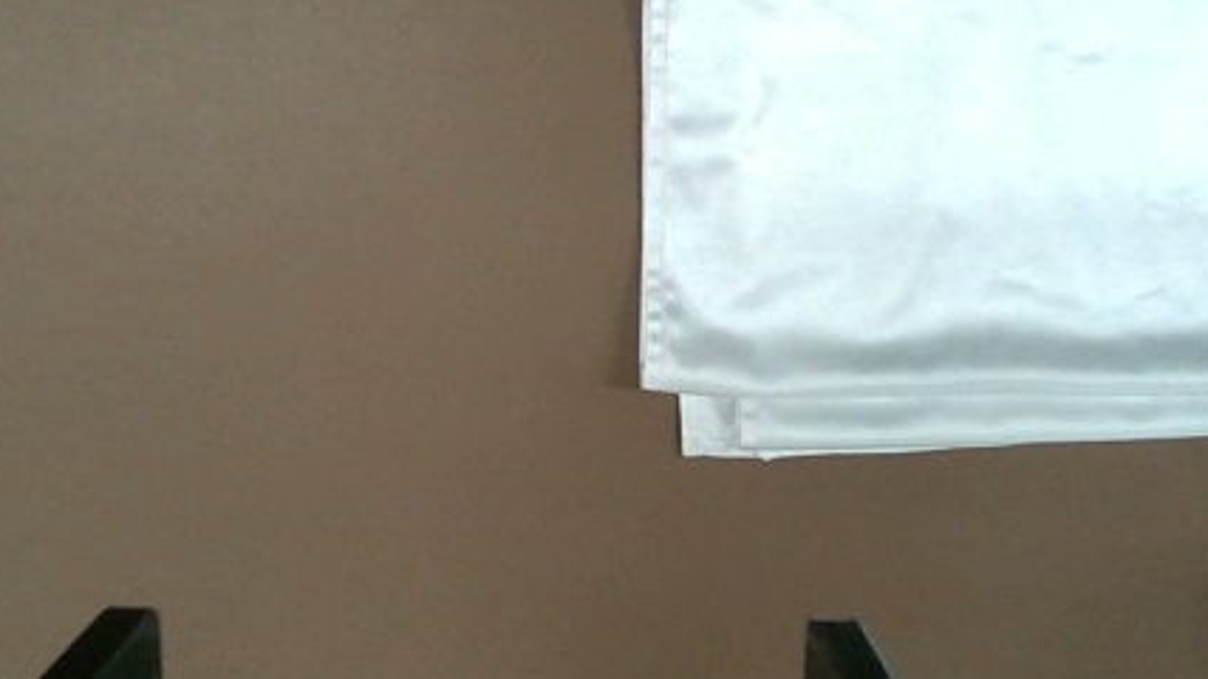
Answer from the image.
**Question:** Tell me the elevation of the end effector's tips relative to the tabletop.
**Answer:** 47.4 centimetres

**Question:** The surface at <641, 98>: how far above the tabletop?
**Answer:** 0.0 centimetres

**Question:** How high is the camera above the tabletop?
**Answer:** 63.0 centimetres

